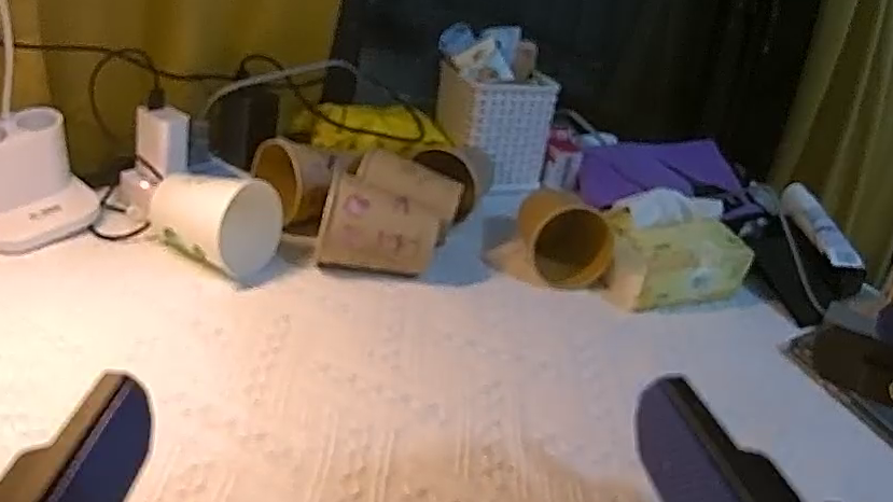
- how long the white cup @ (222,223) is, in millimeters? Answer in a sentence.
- I'd put the white cup @ (222,223) at 102mm.
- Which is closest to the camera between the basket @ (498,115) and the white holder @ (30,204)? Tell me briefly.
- Closer: the white holder
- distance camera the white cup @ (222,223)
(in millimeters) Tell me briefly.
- 438mm, roughly.
